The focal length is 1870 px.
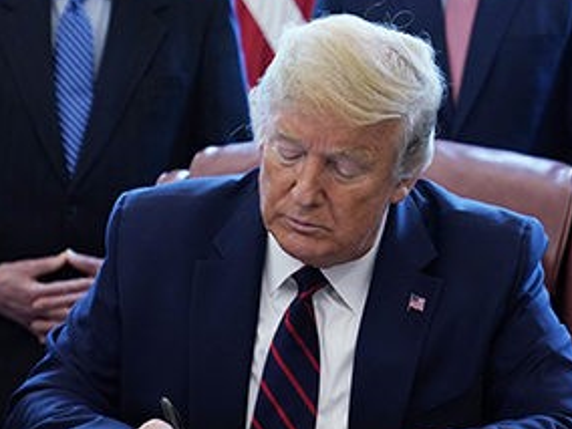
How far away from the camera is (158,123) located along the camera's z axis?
4.29 meters

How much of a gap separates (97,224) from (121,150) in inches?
7.1

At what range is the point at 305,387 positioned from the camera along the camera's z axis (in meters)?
2.93

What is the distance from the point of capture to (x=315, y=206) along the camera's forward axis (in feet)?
9.47

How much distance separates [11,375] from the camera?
4.23m

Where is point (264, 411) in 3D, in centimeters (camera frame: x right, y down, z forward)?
(-3, 31, 294)

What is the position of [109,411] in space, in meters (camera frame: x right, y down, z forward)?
(-0.29, 0.32, 3.06)

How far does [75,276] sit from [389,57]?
1.55 m

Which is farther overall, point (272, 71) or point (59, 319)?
point (59, 319)

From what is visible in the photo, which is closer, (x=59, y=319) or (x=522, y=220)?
(x=522, y=220)

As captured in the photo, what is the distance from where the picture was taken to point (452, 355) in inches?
117

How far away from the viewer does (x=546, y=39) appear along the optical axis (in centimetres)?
440

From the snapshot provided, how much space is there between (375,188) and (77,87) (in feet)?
5.17

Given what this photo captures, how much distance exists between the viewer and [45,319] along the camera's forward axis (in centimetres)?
411

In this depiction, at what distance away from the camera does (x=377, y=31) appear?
2.88m

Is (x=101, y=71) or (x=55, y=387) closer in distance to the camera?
(x=55, y=387)

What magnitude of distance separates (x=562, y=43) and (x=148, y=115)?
1.00m

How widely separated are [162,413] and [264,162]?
1.46 feet

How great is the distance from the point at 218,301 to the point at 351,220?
268mm

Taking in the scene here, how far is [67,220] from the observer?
426 cm

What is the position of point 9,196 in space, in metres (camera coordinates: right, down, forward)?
(-0.64, -0.04, 4.30)
